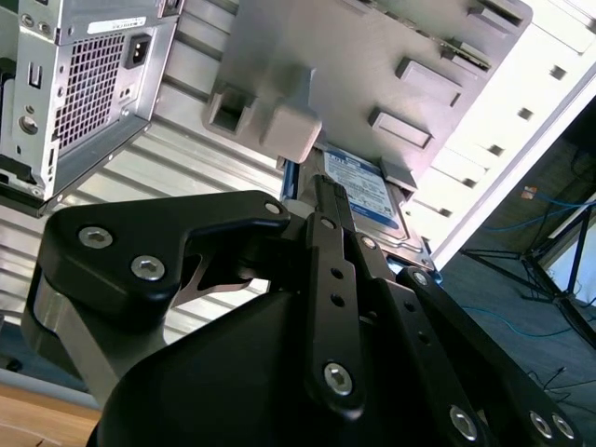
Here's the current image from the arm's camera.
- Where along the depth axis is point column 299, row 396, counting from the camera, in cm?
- 6.4 cm
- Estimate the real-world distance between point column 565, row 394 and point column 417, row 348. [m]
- 2.341 m
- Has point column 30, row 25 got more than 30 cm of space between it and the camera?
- no
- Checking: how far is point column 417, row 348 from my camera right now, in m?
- 0.079 m
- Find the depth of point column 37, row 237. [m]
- 0.433 m
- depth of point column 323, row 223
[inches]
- 4.8 in
